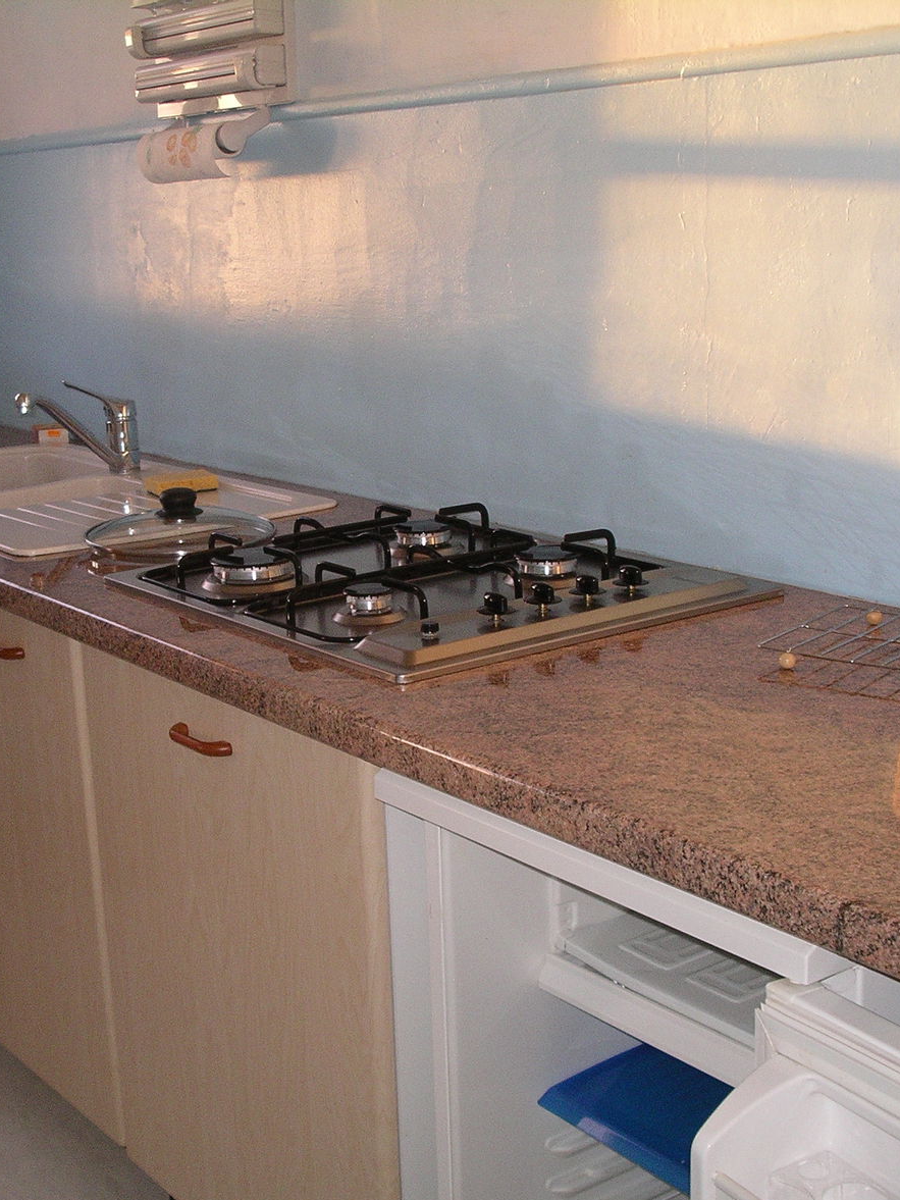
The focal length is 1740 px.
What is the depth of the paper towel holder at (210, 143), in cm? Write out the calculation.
Opposite edges: (136, 147), (269, 123)
True span ≈ 20.8 cm
Span in the image = √((269 - 136)² + (147 - 123)²) = 135 px
Distance from the camera = focal length × true span / span in the image = 1740 × 20.8 / 135 = 268.1 cm
